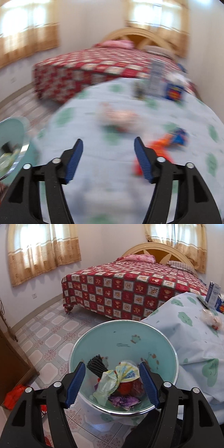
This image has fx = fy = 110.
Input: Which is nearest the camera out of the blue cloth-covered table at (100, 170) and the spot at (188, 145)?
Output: the blue cloth-covered table at (100, 170)
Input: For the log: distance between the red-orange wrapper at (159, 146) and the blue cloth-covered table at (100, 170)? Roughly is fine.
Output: 0.11 meters
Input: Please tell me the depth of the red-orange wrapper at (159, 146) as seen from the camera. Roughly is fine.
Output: 0.18 meters
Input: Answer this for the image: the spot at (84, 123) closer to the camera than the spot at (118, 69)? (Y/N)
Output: Y
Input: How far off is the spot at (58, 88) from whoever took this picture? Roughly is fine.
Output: 0.97 meters
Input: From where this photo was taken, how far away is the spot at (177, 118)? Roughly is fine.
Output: 0.28 meters
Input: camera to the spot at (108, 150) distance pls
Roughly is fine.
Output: 0.19 meters
